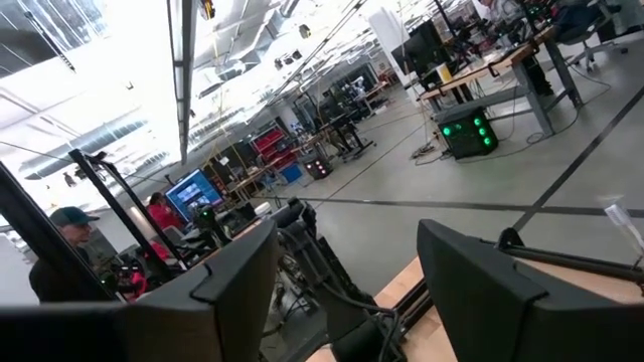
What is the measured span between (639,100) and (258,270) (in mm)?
3867

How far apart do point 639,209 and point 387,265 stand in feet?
5.274

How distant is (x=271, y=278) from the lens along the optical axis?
95 millimetres

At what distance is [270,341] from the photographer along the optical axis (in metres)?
2.232

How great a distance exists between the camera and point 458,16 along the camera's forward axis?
3572 mm

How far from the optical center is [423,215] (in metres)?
3.125

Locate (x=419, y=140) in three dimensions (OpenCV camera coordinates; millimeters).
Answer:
(1647, -640, 5447)

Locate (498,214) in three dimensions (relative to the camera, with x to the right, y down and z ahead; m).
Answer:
(1.352, 0.275, 2.464)

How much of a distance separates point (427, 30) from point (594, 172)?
6.997ft

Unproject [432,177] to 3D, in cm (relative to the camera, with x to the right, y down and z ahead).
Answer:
(130.6, -1.3, 381.2)

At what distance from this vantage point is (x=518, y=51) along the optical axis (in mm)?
2949

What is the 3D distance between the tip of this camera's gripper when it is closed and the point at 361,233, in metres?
3.528

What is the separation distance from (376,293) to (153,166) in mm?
3927

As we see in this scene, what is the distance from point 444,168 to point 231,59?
3631 mm

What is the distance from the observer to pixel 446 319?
3.47 inches

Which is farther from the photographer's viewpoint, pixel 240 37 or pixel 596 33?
pixel 240 37

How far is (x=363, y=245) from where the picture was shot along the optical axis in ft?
10.785

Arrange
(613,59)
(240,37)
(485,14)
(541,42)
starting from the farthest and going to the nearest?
(240,37) → (613,59) → (485,14) → (541,42)

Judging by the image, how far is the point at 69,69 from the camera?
243.6cm

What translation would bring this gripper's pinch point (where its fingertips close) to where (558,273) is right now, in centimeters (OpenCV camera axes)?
(47.3, 17.3, 54.7)

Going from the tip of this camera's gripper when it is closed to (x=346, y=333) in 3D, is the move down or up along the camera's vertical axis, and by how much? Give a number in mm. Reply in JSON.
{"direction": "down", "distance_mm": 202}

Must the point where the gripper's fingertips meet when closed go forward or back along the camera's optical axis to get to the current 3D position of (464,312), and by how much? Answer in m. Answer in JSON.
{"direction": "back", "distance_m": 0.030}

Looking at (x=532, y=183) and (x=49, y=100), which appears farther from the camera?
(x=49, y=100)

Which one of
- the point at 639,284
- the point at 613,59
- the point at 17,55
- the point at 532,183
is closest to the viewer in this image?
the point at 639,284

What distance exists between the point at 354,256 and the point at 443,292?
3.184m

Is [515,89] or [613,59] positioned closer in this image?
[515,89]

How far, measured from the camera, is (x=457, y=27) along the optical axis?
3.580 m
